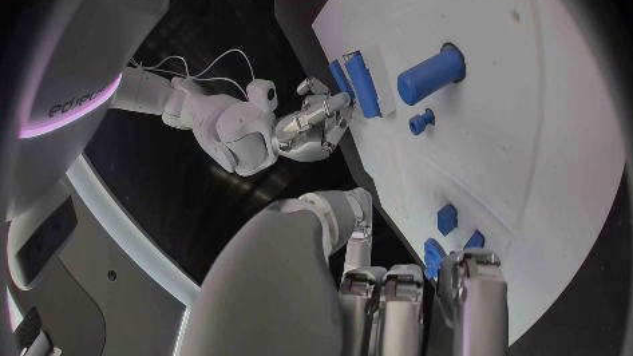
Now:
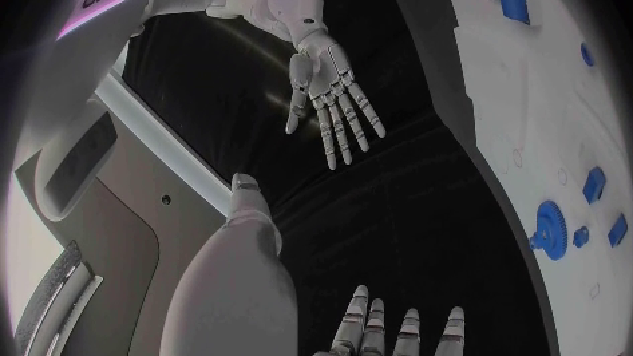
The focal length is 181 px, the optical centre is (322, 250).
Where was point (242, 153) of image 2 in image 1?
[186, 229]
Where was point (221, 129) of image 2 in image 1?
[166, 204]
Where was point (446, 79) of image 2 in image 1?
[354, 155]
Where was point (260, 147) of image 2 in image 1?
[202, 224]
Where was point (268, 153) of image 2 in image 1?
[210, 229]
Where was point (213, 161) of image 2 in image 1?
[157, 236]
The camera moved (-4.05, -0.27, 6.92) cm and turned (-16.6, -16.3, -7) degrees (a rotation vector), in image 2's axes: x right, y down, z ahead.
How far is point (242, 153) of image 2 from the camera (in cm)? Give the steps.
Match in image 1: (186, 229)
Lens distortion: too large to triangulate
Estimated depth ≈ 120.9 cm
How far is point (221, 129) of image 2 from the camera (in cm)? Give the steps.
Match in image 1: (166, 204)
Lens distortion: too large to triangulate
Estimated depth ≈ 105.9 cm
